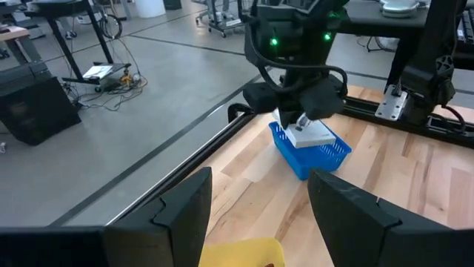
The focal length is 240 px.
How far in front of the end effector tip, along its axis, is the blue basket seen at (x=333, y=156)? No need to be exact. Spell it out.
Thirteen inches.
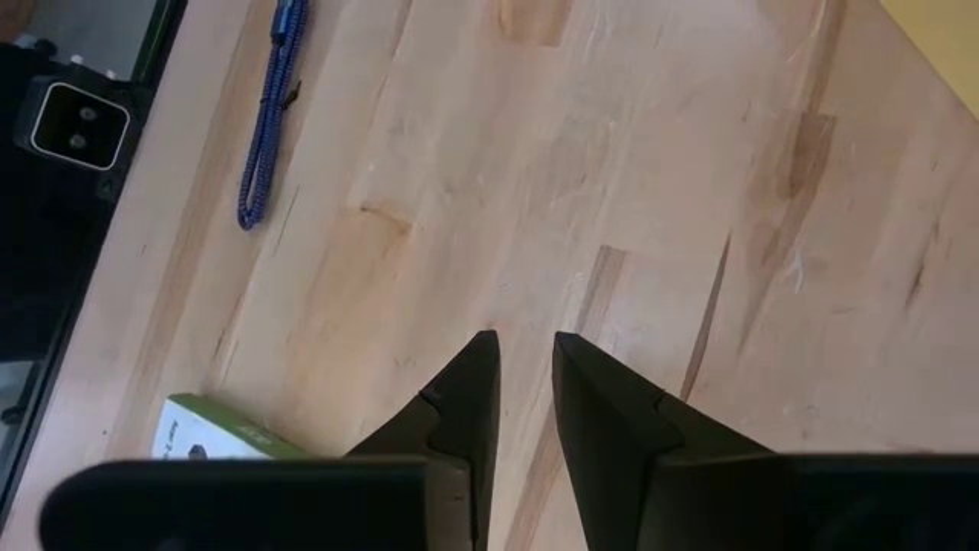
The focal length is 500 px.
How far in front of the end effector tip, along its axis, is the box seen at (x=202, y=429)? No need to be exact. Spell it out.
Four inches.
